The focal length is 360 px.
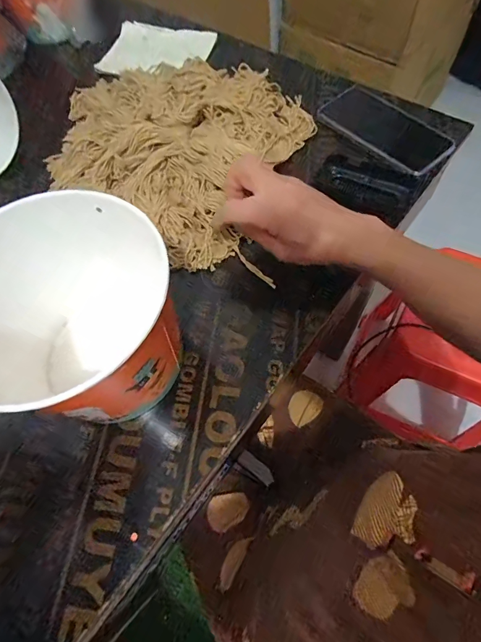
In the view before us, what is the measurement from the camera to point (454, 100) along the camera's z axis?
123.9 cm

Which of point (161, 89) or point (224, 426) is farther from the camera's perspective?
point (161, 89)

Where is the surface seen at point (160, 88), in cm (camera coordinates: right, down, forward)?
(-11.0, -31.9, 48.7)

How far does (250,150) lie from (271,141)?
3.1cm

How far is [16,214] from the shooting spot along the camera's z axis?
26.0cm

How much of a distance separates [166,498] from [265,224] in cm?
24.8

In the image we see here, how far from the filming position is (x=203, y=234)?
0.38 metres

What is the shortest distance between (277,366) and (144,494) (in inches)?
6.33

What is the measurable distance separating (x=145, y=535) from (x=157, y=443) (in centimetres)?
7.1

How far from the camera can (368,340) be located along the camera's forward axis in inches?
30.08

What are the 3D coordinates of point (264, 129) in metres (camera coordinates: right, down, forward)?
(0.031, -0.240, 0.446)

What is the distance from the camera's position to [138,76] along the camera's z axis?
48.7cm

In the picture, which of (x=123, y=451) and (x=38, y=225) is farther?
(x=123, y=451)

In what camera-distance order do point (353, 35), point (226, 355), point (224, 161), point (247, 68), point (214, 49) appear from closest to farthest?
point (226, 355), point (224, 161), point (247, 68), point (214, 49), point (353, 35)

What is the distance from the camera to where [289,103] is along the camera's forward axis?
46.2 centimetres

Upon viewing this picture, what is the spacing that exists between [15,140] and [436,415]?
122.6cm

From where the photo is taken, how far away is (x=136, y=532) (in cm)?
28.7

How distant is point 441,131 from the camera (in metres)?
0.46

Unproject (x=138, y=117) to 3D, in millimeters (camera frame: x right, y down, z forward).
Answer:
(-129, -257, 449)

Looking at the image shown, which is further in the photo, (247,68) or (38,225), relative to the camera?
(247,68)

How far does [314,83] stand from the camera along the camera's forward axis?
50.7 centimetres

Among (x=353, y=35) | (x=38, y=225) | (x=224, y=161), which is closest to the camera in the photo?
(x=38, y=225)

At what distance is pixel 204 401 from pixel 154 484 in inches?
3.19
